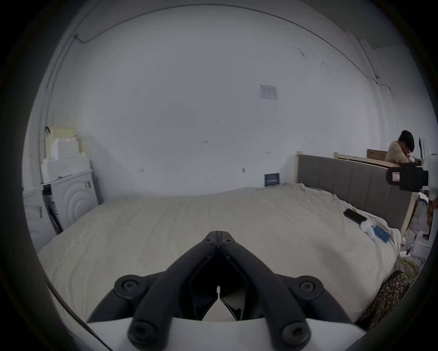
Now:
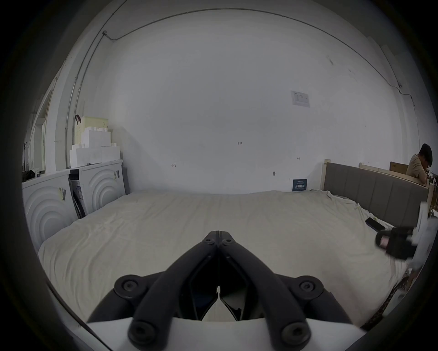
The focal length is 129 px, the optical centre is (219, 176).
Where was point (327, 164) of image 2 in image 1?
[299, 156]
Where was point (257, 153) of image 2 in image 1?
[224, 151]
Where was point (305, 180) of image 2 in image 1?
[277, 174]
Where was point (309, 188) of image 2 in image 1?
[283, 182]
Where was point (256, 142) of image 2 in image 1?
[222, 140]
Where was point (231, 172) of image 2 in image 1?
[199, 173]
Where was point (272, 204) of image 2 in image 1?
[242, 203]
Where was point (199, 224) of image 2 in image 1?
[165, 230]
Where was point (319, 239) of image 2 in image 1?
[290, 237]
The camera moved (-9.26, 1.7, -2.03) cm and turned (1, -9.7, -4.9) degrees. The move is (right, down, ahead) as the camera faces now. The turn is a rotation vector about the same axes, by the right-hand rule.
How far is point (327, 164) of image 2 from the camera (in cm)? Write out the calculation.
In image 1: (299, 156)
Lens distortion: too large to triangulate
Depth: about 102.7 cm
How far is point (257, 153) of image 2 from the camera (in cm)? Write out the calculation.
In image 1: (224, 151)
Lens distortion: small
Without the rotation = (224, 151) rotated by (-1, 9.7, 4.9) degrees = (248, 154)
Shift in x = 248 - 257 = -9 px, too small to triangulate
Depth: about 116.3 cm
